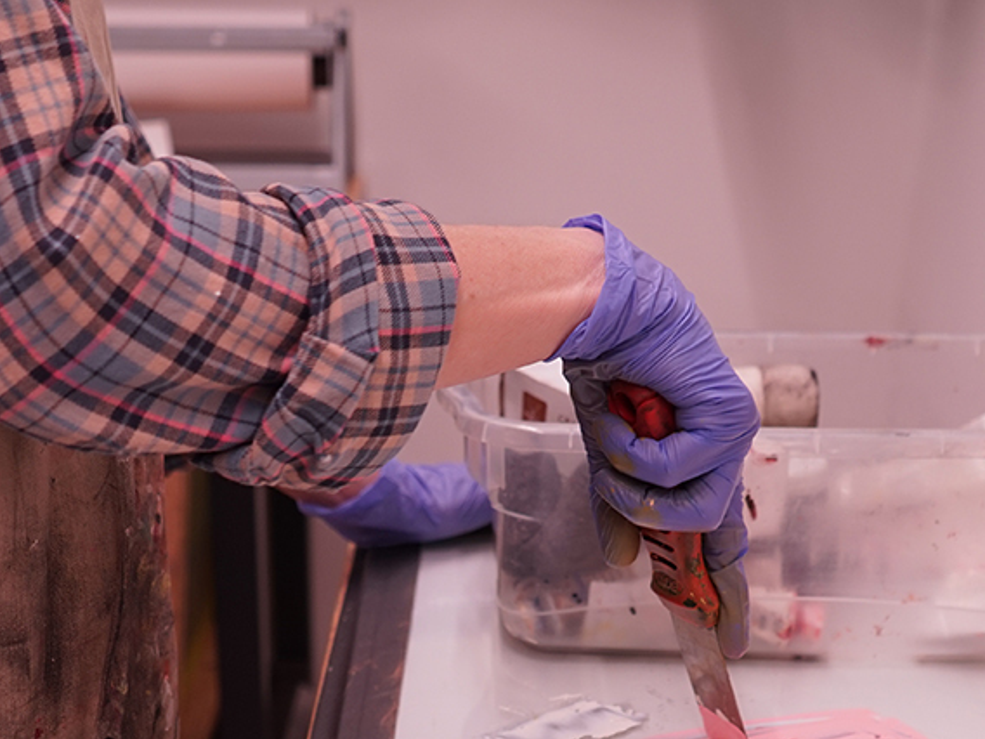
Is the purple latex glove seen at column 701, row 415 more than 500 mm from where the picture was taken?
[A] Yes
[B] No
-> A
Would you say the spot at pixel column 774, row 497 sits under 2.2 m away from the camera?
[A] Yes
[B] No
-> A
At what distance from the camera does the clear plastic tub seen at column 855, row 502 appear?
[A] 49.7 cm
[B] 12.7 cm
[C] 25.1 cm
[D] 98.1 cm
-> D
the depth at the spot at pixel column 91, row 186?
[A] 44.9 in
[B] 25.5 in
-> B
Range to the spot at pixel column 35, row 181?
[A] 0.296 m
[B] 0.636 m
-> B
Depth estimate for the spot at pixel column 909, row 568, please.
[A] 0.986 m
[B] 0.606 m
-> A
